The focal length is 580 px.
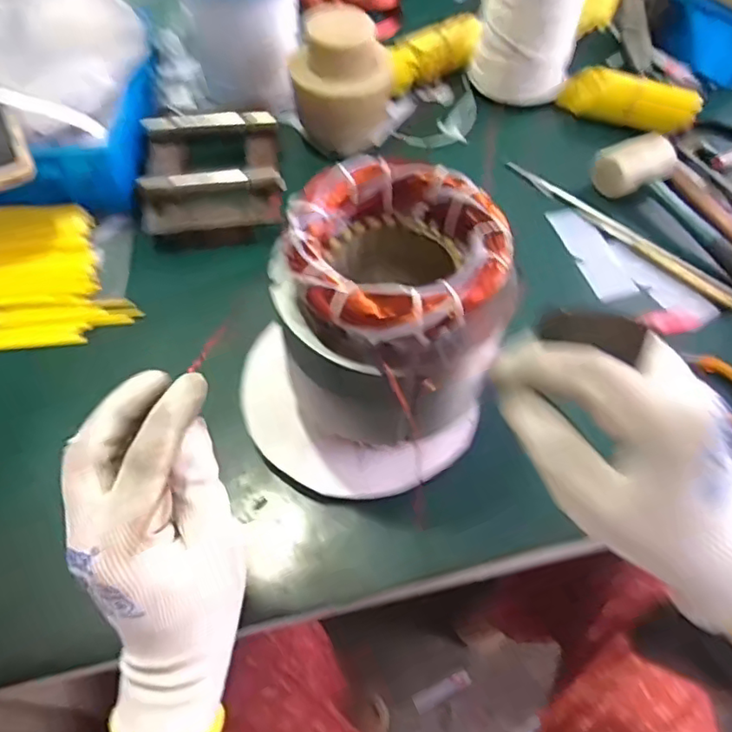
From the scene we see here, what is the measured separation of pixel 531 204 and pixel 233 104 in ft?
1.229

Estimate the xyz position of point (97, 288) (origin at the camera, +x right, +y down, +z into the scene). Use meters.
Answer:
(-0.254, -0.073, 0.552)

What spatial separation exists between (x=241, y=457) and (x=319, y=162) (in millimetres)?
390

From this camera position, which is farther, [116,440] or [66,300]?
[66,300]

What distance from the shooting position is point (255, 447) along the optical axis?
46.4 centimetres

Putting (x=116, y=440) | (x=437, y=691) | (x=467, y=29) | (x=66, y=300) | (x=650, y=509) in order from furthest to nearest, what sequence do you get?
(x=437, y=691) → (x=467, y=29) → (x=66, y=300) → (x=116, y=440) → (x=650, y=509)

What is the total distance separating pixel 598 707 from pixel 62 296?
2.143ft

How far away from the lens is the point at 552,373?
0.233 meters

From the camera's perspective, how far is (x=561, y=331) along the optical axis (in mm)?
245

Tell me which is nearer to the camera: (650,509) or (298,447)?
(650,509)

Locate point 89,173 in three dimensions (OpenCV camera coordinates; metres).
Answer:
(-0.266, -0.185, 0.561)

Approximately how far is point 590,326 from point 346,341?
16.0 centimetres

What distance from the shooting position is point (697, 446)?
219 millimetres

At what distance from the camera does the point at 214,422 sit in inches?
18.32

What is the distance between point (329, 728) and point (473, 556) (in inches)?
11.70

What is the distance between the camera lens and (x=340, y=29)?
0.591 meters

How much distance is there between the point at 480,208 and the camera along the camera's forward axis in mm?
366

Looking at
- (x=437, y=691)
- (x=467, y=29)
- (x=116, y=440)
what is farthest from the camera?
(x=437, y=691)

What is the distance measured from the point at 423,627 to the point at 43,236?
999 mm

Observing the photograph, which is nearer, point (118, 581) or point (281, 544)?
point (118, 581)

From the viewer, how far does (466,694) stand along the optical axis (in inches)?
41.85

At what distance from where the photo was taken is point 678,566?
0.237 meters

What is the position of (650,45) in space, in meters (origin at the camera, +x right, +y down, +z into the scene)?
(0.384, -0.433, 0.788)
